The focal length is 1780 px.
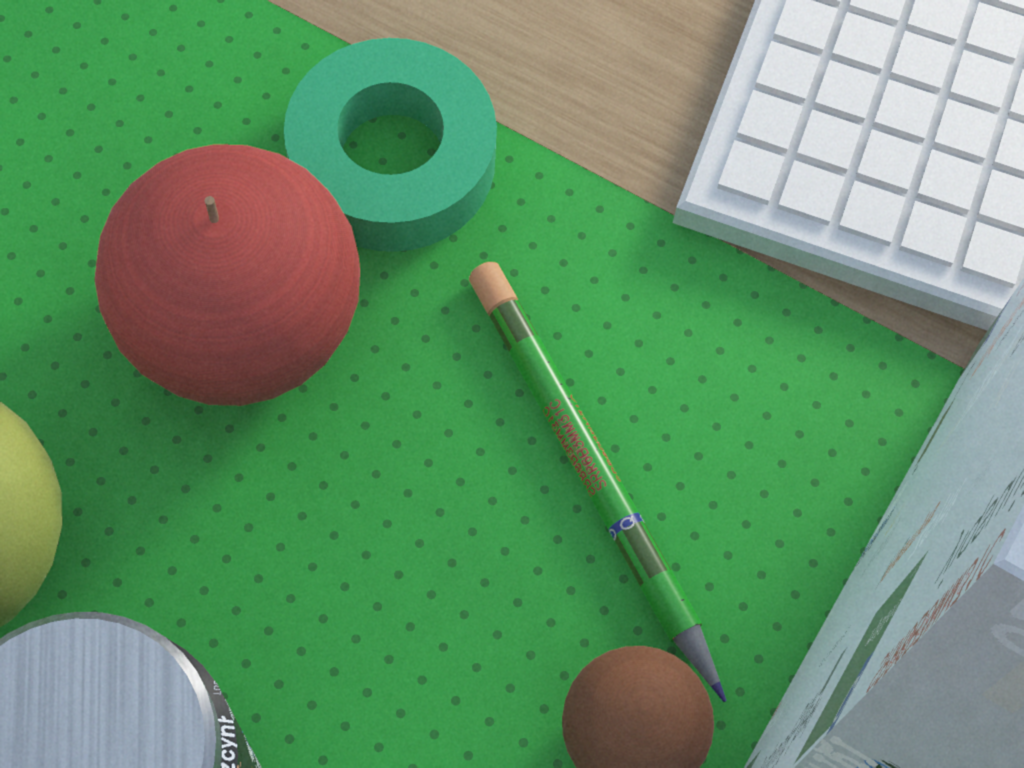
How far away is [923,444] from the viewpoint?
517 millimetres

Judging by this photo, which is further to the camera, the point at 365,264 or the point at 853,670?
the point at 365,264

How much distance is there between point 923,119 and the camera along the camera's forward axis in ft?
1.787

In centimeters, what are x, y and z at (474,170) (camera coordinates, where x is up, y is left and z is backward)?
(6.4, 1.1, -53.0)

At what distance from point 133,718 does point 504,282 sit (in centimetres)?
20.7

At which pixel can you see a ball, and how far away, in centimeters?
(637, 712), 44.9 centimeters

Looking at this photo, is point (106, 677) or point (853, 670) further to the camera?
point (106, 677)

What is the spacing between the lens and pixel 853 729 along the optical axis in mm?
275

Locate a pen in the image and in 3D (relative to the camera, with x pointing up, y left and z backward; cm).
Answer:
(594, 470), at (-2.5, -2.3, -50.6)

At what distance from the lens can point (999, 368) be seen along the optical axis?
0.375 metres

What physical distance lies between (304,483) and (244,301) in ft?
0.226

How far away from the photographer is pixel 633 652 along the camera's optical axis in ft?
1.519

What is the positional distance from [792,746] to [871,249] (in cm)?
22.1

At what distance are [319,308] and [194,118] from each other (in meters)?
0.111

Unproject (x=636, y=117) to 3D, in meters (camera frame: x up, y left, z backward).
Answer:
(0.084, -0.039, -0.561)

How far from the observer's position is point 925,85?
0.551 metres

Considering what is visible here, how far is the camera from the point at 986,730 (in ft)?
0.798

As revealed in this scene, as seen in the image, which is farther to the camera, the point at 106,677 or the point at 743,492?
the point at 743,492

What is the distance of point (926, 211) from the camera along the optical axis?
0.532 meters
